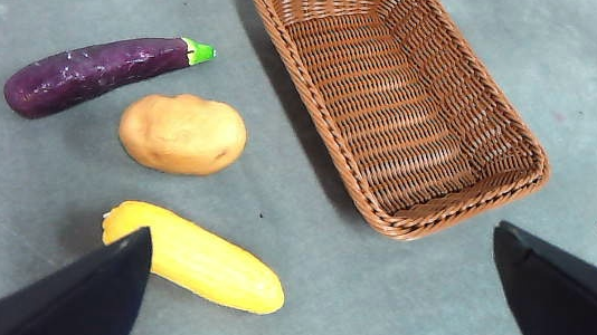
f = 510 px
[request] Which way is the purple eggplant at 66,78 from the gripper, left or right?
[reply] Left
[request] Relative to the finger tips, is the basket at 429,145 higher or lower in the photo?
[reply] Higher
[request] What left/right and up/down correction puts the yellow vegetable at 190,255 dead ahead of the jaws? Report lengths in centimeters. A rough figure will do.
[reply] Left: 9 centimetres, down: 12 centimetres
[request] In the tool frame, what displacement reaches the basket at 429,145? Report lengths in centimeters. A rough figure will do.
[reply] Right: 10 centimetres, down: 11 centimetres, forward: 35 centimetres
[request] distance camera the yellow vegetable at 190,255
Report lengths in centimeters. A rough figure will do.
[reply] Around 34 centimetres
